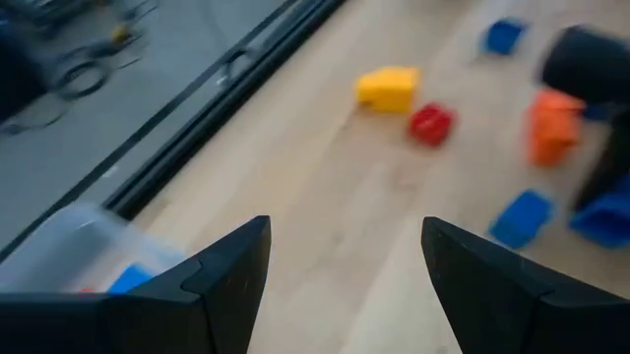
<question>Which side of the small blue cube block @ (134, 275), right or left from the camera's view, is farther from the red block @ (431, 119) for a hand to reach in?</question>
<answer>Left</answer>
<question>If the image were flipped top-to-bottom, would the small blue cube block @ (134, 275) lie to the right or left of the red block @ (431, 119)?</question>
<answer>Left</answer>
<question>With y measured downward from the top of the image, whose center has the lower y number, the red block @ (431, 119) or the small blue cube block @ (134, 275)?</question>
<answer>The red block</answer>
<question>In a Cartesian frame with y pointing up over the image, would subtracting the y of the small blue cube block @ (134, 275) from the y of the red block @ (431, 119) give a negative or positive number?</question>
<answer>Positive</answer>
